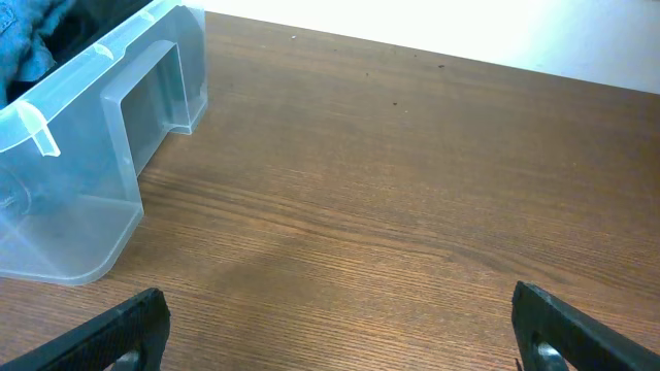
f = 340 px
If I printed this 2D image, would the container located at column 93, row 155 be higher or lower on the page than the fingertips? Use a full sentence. In the 2D image, the container located at column 93, row 155 appears higher than the fingertips.
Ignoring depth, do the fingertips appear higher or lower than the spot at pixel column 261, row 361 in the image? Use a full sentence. The fingertips are higher in the image.
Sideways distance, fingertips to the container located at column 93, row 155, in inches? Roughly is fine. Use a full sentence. For the fingers to line up with the container located at column 93, row 155, the hand should shift 6 inches left.
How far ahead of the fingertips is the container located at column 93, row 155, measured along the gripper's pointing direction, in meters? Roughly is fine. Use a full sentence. To be level with the container located at column 93, row 155, the gripper must still advance 0.12 meters.
